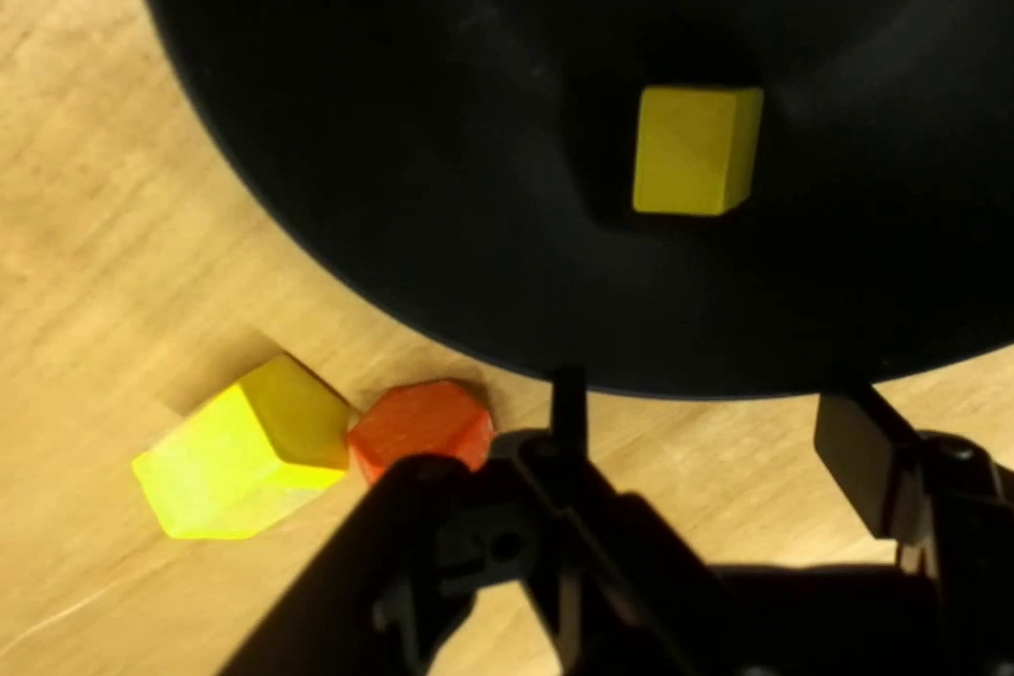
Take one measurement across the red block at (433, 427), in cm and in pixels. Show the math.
Actual span ~ 4.1 cm
Edges: (347, 440), (491, 419)
Apparent span = sqrt((491 - 347)**2 + (440 - 419)**2) = 146 px
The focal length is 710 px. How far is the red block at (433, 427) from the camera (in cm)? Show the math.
Depth = focal length * actual span / apparent span = 710 * 4.1 / 146 = 19.9 cm
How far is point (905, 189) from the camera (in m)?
0.155
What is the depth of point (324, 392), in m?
0.210
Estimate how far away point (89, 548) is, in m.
0.237
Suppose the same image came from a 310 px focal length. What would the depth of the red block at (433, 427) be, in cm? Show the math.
Depth = focal length * actual span / apparent span = 310 * 4.1 / 146 = 8.7 cm
